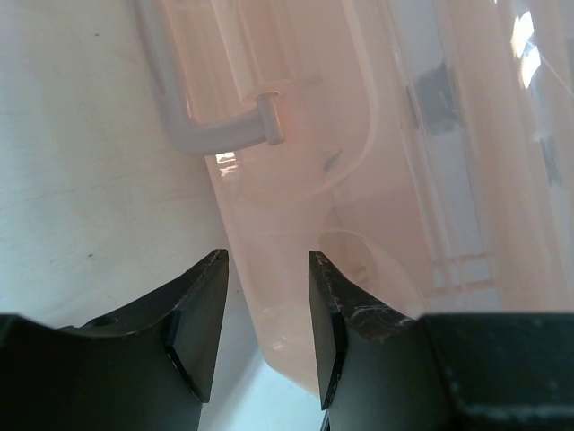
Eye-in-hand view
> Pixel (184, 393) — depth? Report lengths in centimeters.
8.3 centimeters
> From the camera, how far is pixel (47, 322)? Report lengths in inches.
7.1 inches
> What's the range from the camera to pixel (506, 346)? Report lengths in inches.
1.3 inches
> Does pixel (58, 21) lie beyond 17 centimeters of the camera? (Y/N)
Y
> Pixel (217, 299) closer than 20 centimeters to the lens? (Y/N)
Y
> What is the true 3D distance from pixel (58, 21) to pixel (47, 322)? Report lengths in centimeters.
18.1 centimeters
